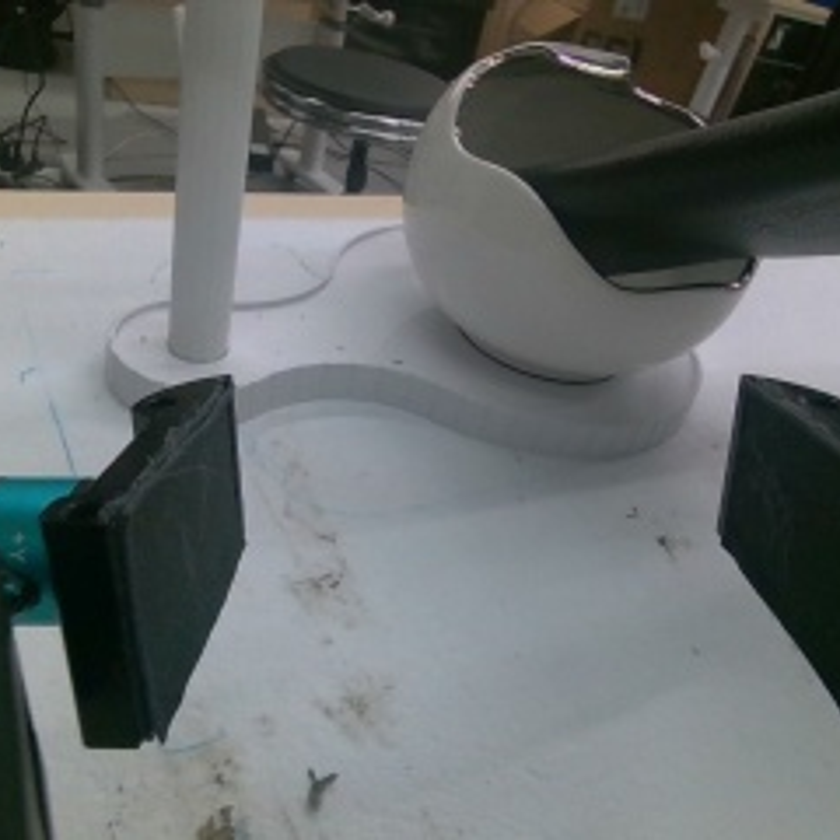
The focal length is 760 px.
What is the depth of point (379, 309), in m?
0.310
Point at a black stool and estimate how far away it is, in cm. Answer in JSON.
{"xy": [358, 96], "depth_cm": 106.9}
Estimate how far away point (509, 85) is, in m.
0.285
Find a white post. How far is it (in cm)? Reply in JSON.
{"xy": [197, 299], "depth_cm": 24.3}
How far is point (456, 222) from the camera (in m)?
0.256
